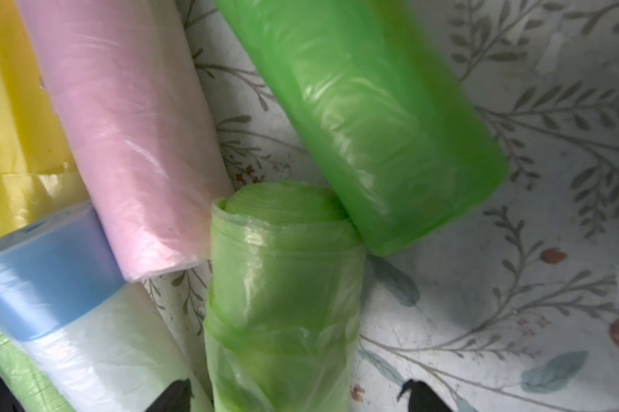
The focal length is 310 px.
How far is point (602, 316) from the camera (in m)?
0.100
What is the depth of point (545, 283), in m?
0.104
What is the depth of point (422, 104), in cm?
6.9
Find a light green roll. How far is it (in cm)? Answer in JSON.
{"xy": [284, 297], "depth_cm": 8.7}
